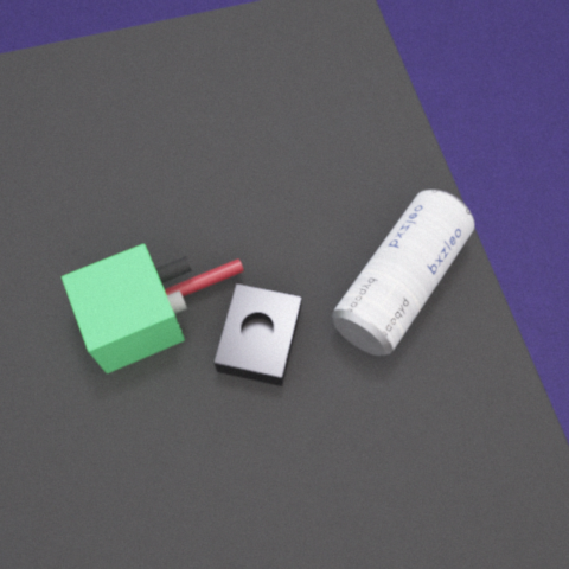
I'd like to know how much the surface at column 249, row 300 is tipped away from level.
Around 0°.
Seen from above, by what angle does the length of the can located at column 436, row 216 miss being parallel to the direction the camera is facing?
Around 37°.
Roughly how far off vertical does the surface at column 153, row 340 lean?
Around 0°.
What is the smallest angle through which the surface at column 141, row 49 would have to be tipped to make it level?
Around 0°.
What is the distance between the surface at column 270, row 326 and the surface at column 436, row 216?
Around 154 millimetres.
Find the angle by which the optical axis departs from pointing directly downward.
Around 24°.
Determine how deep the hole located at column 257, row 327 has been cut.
Around 14 millimetres.
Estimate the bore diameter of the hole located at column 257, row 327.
Around 26 millimetres.
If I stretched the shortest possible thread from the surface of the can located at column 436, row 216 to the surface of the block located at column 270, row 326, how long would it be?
Around 26 millimetres.
